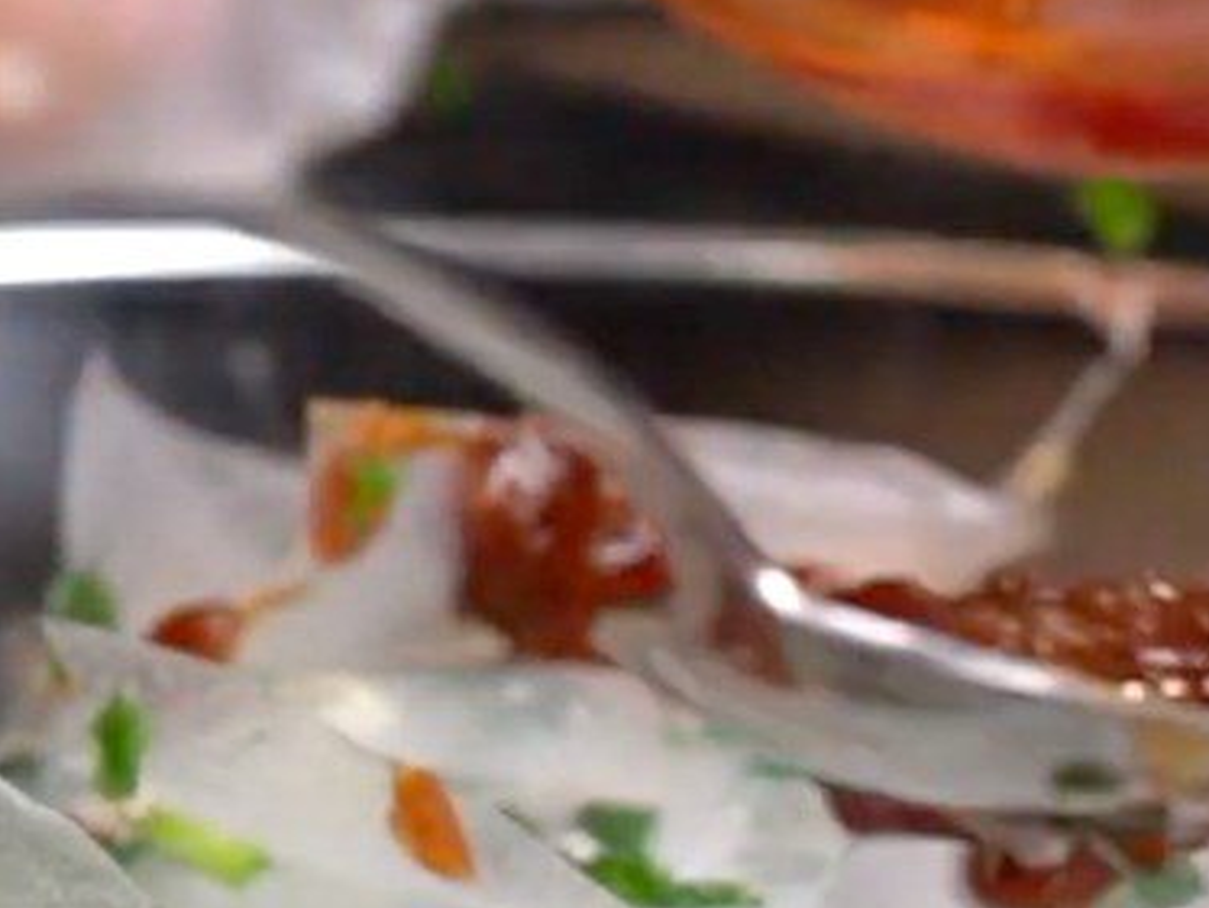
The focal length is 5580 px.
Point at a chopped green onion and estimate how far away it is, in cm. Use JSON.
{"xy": [641, 867], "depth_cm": 37.5}
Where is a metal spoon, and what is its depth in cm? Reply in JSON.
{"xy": [728, 589], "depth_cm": 39.3}
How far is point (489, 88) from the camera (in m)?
0.434
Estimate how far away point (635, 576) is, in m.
0.395
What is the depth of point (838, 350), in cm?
42.2
